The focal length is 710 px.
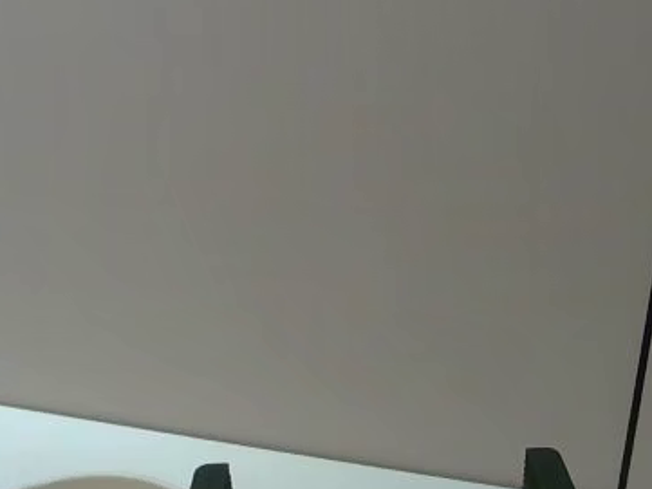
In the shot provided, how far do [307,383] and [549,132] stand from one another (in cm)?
20.6

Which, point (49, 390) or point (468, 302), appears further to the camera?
point (49, 390)

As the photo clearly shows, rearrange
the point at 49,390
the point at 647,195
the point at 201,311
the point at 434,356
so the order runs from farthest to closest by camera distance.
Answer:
the point at 49,390, the point at 201,311, the point at 434,356, the point at 647,195

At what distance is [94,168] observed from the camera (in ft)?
1.415

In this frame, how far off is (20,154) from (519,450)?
34.9 cm

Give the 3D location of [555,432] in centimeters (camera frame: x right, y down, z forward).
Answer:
(13.1, 10.7, 39.6)

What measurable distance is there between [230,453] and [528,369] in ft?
0.640

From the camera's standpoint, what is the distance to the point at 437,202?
37.4 cm

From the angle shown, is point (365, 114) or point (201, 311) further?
point (201, 311)

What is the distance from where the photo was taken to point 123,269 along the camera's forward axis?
17.68 inches

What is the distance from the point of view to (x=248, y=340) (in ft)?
1.440

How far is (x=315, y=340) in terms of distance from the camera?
1.393 feet

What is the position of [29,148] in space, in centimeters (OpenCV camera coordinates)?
(-17.9, -5.8, 44.0)

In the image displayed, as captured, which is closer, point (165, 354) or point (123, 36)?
point (123, 36)

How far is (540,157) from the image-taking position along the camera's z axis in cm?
35.0

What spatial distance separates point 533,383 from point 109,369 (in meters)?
0.276

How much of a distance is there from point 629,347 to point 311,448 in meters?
0.205

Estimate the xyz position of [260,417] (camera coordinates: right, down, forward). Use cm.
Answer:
(-4.1, 11.2, 45.6)

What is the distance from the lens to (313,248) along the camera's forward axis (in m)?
0.405

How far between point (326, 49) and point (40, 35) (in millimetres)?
169

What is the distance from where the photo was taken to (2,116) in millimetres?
439

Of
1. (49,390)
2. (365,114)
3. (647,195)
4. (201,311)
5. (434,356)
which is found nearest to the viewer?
(647,195)

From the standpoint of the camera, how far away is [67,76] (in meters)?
0.416
